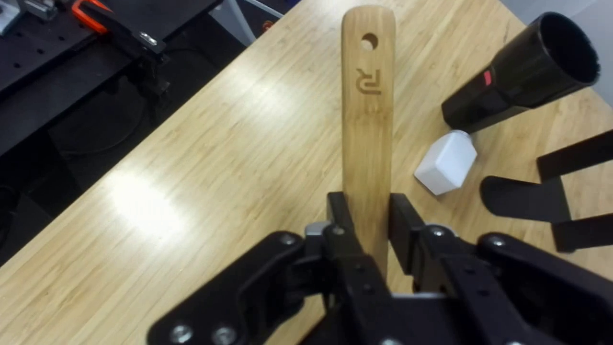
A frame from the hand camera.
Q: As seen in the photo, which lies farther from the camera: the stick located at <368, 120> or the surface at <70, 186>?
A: surface at <70, 186>
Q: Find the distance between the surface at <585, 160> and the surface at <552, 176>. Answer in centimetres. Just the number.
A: 4.5
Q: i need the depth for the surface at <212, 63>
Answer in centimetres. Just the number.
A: 127.9
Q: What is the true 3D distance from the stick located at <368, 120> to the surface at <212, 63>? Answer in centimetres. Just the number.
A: 124.2
